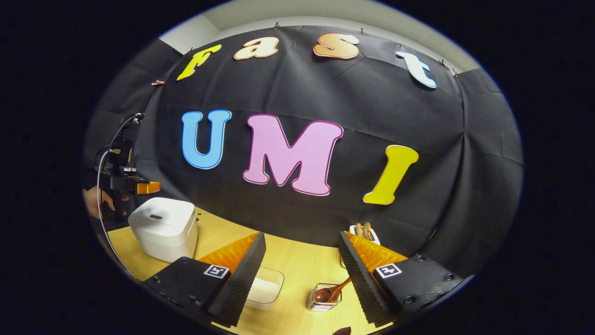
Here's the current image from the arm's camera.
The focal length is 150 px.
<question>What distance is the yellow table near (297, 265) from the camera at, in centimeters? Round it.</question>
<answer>approx. 49 centimeters</answer>
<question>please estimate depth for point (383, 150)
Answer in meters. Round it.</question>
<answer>approx. 0.48 meters</answer>
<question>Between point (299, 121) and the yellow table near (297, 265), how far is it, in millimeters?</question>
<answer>approx. 636 millimeters</answer>
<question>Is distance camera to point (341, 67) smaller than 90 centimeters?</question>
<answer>yes</answer>
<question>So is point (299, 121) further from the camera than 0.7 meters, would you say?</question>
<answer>no</answer>
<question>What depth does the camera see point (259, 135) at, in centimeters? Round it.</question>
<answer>approx. 53 centimeters</answer>
